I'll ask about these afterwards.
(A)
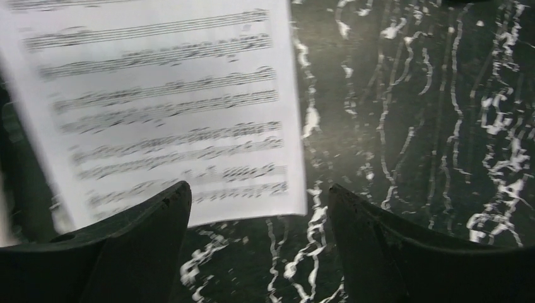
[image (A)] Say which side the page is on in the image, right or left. left
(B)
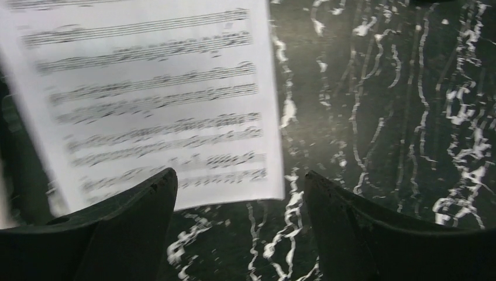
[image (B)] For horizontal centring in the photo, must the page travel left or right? right
